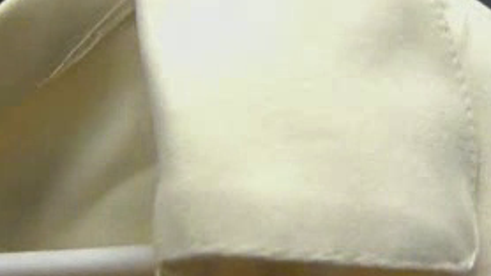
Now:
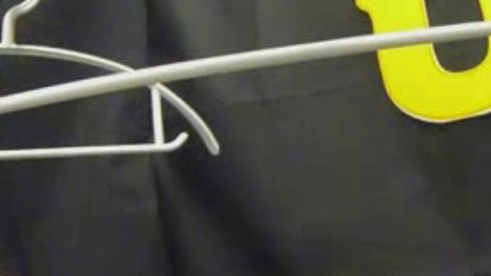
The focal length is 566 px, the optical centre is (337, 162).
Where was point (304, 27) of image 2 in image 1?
hidden
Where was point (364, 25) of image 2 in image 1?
hidden
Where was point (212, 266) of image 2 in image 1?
out of view
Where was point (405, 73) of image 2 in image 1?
hidden
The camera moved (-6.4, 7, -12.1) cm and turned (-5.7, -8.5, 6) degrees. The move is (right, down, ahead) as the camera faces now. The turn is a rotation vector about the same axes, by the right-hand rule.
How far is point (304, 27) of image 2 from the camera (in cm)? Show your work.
Match in image 1: hidden, so can't triangulate
Depth ≈ 97.4 cm
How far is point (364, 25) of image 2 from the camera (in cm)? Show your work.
Match in image 1: hidden, so can't triangulate
Depth ≈ 91.1 cm
